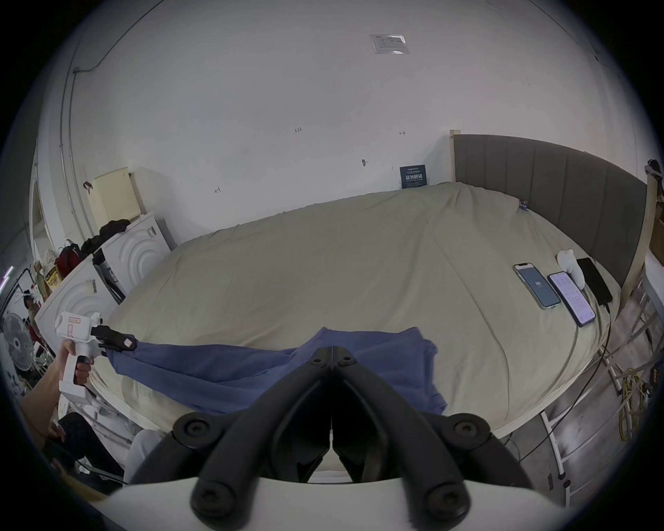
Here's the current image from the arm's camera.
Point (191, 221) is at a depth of one thousand two hundred fifty-nine millimetres.
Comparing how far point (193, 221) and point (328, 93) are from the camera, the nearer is point (328, 93).
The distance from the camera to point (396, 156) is one thousand sixty-one millimetres.
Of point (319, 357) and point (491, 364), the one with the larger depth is point (491, 364).
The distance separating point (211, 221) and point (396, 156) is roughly one thousand three hundred sixty-four millimetres.
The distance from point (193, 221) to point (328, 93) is one thousand three hundred one millimetres.
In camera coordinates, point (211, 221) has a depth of one thousand two hundred sixty-eight millimetres.
